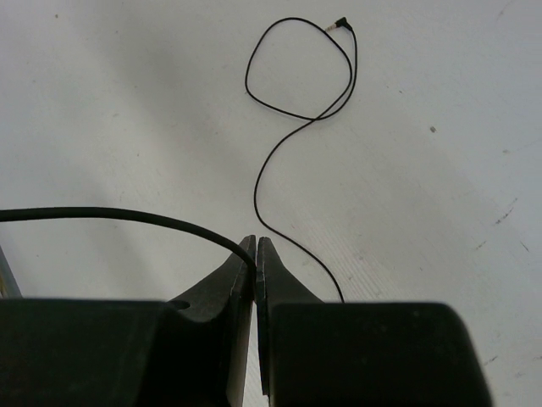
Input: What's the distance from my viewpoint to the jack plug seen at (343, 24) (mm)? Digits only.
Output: 392
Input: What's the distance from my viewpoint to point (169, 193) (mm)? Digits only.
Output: 380
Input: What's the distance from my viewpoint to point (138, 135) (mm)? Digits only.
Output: 405
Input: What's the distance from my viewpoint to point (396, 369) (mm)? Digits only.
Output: 31
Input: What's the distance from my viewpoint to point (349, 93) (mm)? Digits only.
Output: 375
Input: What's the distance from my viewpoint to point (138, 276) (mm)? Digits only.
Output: 363
